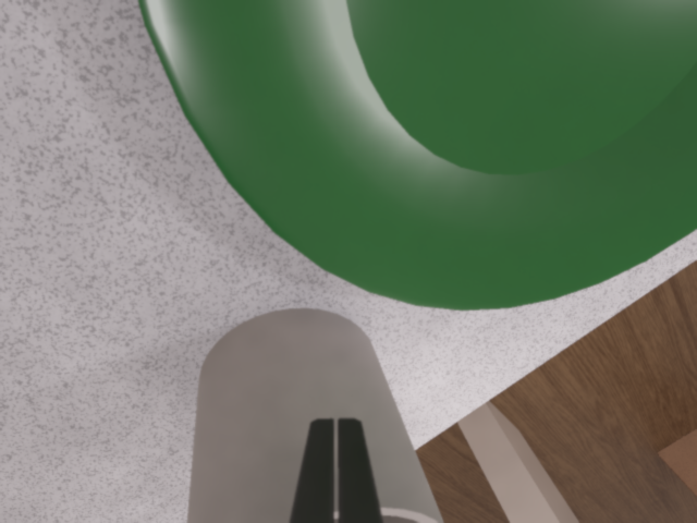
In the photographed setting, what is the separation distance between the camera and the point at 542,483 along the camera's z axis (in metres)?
1.16

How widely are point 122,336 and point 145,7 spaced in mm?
114

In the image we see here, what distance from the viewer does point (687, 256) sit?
21.1cm

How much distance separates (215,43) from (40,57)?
0.158ft

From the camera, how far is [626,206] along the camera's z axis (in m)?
0.17

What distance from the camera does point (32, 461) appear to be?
18.4cm

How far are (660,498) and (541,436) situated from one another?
44.64 inches

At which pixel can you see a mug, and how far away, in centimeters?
[276,411], 13.1 centimeters

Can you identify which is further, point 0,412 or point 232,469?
point 0,412

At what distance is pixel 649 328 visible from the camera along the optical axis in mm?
1369

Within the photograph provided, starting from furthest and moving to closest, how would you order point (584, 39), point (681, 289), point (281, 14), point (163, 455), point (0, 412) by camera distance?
point (681, 289) → point (163, 455) → point (0, 412) → point (584, 39) → point (281, 14)

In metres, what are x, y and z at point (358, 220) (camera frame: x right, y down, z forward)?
(0.003, -0.014, 0.143)

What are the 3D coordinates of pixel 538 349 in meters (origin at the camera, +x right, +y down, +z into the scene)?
(0.098, 0.045, 0.222)

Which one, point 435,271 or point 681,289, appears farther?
point 681,289

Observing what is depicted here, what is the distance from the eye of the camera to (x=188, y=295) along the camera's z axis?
0.522 feet

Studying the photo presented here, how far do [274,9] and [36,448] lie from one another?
0.19 m

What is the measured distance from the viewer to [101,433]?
7.26 inches

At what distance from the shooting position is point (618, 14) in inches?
5.39
